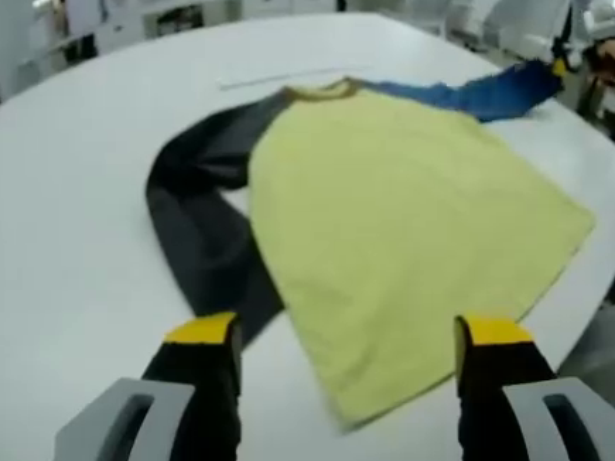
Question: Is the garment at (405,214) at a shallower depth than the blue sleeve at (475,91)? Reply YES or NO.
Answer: YES

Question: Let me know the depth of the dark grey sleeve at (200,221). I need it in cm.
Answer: 25.5 cm

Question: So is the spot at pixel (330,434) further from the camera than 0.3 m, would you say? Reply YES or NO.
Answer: NO

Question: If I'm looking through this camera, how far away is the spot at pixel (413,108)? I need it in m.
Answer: 0.401 m

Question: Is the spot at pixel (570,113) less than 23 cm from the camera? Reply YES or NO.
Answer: NO

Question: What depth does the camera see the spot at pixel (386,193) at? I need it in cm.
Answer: 28.5 cm

